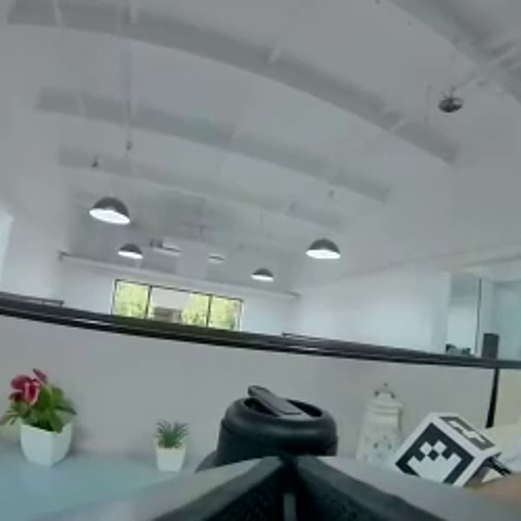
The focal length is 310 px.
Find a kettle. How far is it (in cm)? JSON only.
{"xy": [263, 428], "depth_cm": 22.0}
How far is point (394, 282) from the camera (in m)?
5.019
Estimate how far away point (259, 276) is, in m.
6.260
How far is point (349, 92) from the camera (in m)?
3.131
